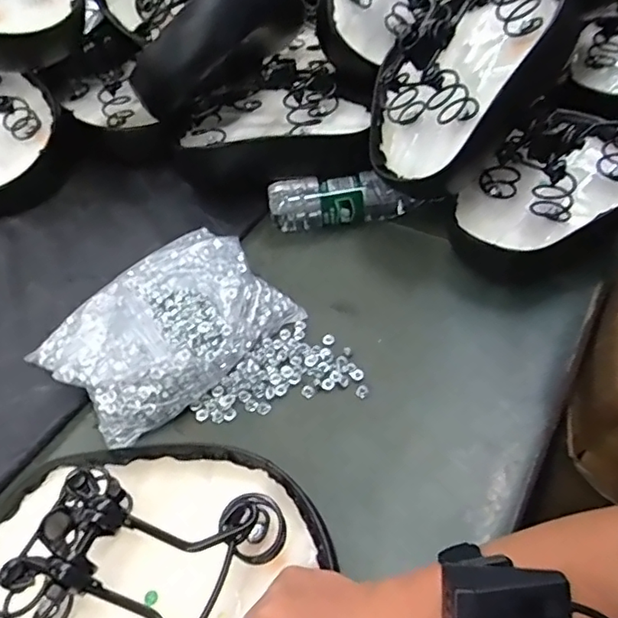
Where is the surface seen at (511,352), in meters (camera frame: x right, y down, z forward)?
(0.208, 0.045, 0.567)

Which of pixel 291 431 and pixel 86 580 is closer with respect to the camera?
pixel 86 580

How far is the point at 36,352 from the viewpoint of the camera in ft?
1.959

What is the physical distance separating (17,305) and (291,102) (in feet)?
1.323

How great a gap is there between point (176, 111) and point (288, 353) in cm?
37.2

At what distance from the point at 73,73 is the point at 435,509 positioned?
814 mm

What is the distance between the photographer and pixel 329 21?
723 millimetres

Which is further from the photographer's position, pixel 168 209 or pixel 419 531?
pixel 168 209

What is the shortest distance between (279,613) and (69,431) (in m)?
0.312

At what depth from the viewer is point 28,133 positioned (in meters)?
0.759

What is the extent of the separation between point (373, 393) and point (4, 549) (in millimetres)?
345

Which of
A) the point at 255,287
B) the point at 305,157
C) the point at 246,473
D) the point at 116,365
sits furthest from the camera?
the point at 305,157

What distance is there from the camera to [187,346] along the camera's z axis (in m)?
0.559

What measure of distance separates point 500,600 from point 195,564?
22.2cm

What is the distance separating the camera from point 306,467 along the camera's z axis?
0.511m

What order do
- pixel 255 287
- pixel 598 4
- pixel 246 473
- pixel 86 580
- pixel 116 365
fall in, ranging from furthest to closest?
pixel 598 4 > pixel 255 287 > pixel 116 365 > pixel 246 473 > pixel 86 580

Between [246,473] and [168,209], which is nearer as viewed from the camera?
[246,473]

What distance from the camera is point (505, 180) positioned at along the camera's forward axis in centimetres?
64.3

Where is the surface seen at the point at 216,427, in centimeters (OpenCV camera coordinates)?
(-9.2, 11.8, 54.8)

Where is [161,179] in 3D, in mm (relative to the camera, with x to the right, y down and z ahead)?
(-216, -190, 807)

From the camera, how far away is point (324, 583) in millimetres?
370

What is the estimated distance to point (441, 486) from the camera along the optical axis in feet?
1.609

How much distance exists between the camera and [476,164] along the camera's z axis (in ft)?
2.000
